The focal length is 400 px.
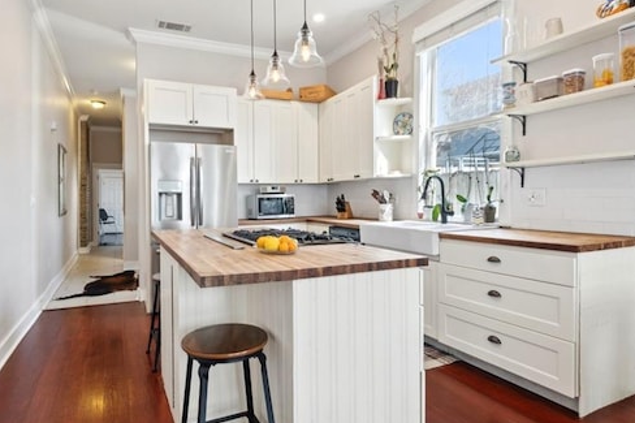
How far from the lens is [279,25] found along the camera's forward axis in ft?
14.0

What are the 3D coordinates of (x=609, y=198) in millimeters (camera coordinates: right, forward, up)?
(1719, 2469, 79)

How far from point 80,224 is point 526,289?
8830 mm

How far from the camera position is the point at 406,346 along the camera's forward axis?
168cm

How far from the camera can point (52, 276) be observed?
15.5 ft

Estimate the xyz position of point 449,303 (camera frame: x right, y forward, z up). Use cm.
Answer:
(89, 278, -63)

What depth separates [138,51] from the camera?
4.27 m

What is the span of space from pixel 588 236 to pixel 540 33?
1414 mm

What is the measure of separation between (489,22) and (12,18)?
3802mm

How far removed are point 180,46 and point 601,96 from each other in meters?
4.03

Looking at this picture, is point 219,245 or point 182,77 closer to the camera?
point 219,245

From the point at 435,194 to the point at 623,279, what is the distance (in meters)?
1.70

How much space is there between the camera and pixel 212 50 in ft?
15.2

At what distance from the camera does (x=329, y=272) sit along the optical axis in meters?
1.44

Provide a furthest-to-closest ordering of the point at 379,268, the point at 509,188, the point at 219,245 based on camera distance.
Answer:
the point at 509,188, the point at 219,245, the point at 379,268

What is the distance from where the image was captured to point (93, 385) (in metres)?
2.38

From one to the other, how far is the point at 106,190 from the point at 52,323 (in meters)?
6.89

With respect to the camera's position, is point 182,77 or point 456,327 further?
point 182,77

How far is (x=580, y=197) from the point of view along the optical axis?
2604 millimetres

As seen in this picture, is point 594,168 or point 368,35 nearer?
point 594,168

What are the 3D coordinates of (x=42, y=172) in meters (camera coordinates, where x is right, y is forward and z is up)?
(-2.98, 4.07, 0.42)

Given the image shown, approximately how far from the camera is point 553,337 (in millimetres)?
2187

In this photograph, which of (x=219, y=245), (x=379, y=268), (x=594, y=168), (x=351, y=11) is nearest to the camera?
(x=379, y=268)
